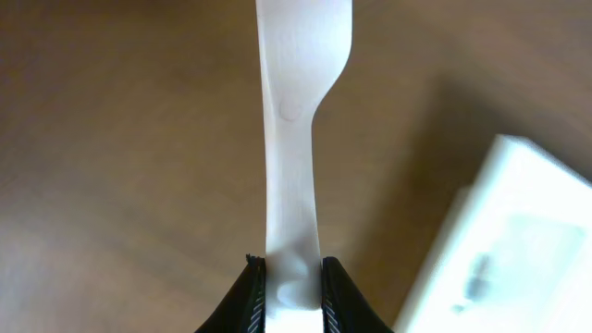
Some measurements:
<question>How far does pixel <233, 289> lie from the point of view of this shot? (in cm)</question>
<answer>about 7.2cm</answer>
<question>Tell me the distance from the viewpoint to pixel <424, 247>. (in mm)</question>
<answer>about 241mm</answer>
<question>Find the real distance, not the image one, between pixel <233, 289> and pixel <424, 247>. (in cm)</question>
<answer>about 20.9cm</answer>
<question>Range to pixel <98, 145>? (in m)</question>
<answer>about 0.203m</answer>
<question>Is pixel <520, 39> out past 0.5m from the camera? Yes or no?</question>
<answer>no</answer>
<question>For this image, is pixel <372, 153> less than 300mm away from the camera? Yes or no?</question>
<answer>yes</answer>
